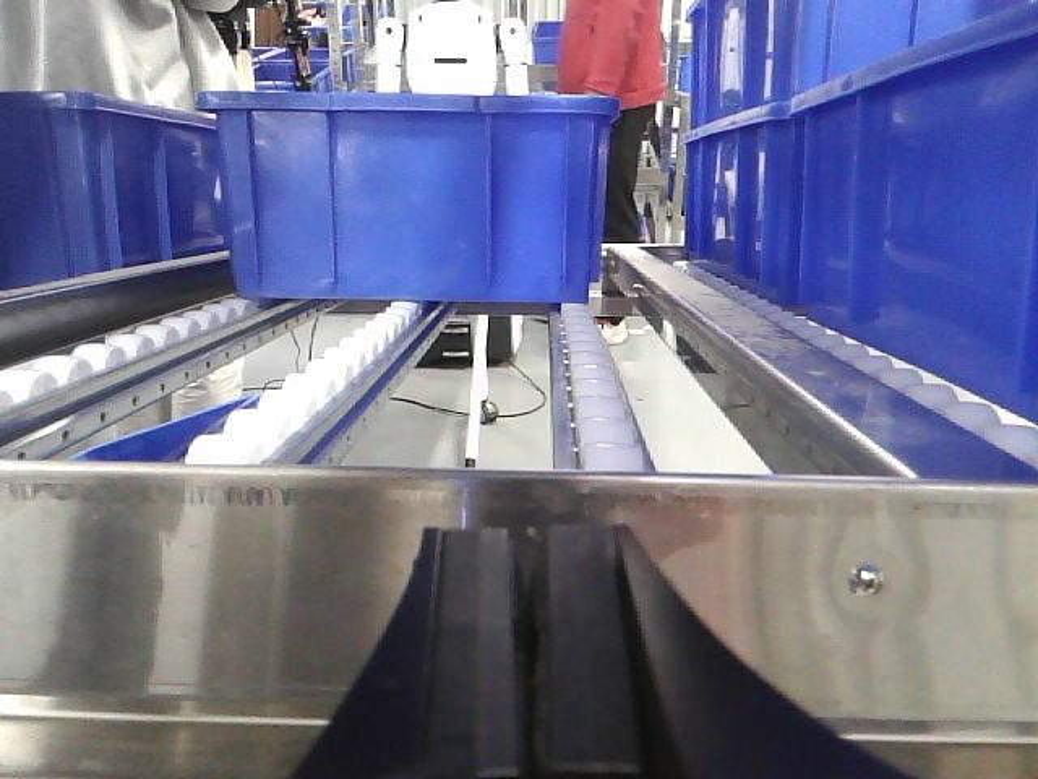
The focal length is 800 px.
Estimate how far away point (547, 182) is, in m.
0.68
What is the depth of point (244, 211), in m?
0.68
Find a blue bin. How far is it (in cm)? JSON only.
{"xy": [398, 195], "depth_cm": 67.9}
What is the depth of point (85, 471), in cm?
21.8
